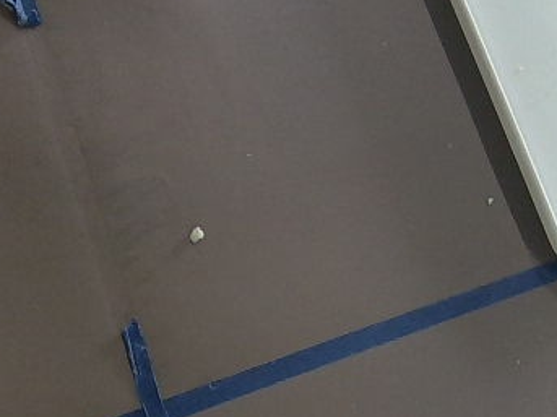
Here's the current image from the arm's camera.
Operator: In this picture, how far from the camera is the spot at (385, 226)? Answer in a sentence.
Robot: From the look of it, the spot at (385, 226) is 35.8 centimetres from the camera.
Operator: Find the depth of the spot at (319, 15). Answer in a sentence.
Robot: The spot at (319, 15) has a depth from the camera of 37.4 centimetres.
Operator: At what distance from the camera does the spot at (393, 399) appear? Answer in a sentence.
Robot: The distance between the lens and the spot at (393, 399) is 33.9 centimetres.
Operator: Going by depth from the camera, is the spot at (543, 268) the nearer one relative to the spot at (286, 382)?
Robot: No
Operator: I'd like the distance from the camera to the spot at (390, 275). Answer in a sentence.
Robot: The camera sees the spot at (390, 275) at a depth of 35.3 centimetres.
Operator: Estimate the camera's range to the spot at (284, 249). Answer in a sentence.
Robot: The estimated depth of the spot at (284, 249) from the camera is 34.1 centimetres.
